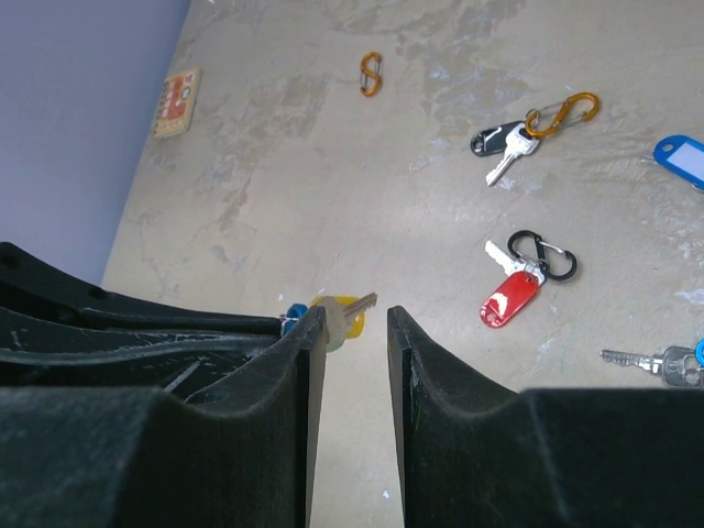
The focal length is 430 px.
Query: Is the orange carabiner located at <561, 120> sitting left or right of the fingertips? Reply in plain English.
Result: Right!
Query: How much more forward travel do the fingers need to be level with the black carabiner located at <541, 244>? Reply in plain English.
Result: Estimated 4.8 inches.
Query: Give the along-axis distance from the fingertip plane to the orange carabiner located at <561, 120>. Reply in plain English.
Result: About 8.0 inches.
